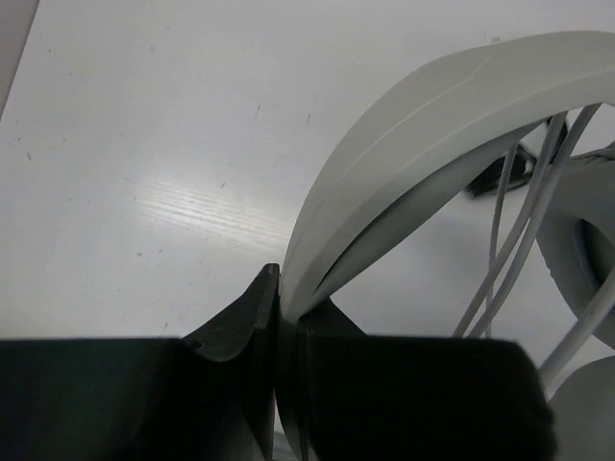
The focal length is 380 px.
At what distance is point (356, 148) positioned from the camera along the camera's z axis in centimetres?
10.3

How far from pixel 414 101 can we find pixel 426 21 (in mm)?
462

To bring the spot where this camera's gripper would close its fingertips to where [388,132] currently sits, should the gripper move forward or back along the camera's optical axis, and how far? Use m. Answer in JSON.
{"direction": "back", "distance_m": 0.053}

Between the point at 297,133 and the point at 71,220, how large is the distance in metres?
0.299

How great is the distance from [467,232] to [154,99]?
42.4 centimetres

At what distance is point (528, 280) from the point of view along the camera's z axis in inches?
18.35

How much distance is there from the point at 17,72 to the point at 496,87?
58.0 cm

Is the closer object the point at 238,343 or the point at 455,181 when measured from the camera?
the point at 238,343

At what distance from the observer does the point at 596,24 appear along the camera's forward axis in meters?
0.481

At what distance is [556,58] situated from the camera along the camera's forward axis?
0.282 feet

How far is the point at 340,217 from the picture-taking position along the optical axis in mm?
90

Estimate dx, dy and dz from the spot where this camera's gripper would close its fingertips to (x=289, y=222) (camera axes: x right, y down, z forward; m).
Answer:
(-0.016, -0.031, 0.315)

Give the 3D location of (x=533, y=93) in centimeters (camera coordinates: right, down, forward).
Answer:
(4.9, -3.0, 8.1)

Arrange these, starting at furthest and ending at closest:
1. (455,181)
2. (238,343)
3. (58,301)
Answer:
(58,301) > (455,181) > (238,343)

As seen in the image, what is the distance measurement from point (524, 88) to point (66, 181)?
51.4 centimetres

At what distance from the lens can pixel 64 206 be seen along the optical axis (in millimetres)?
461

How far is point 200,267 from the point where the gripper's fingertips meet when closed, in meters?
0.337

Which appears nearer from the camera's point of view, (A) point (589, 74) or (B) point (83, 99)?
(A) point (589, 74)

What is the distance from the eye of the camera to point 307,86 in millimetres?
472

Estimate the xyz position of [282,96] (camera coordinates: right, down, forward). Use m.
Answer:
(-0.031, -0.172, 0.471)

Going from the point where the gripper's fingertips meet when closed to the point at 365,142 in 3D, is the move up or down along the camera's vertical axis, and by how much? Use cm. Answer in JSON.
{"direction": "up", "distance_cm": 4.1}

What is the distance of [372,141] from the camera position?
9.8 centimetres

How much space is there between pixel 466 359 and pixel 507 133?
0.243 ft

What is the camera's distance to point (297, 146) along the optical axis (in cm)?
46.9

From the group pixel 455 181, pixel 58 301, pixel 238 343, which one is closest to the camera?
pixel 238 343

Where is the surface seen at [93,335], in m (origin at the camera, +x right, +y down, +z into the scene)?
(-0.261, 0.124, 0.456)

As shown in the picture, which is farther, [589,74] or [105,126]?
[105,126]
